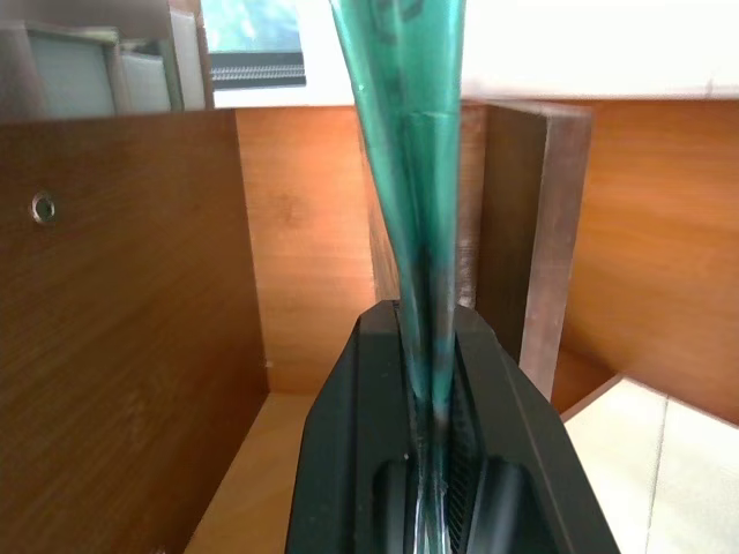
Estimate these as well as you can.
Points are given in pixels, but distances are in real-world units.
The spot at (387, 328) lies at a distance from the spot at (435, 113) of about 35 millimetres.
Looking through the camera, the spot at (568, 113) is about 103 millimetres away.
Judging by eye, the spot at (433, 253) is 66 millimetres from the camera.
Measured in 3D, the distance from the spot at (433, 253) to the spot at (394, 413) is 23 millimetres.
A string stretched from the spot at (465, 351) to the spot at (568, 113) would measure 66 millimetres.
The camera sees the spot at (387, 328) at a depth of 77 millimetres.
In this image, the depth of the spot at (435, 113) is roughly 62 millimetres.
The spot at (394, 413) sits 62 millimetres from the camera.
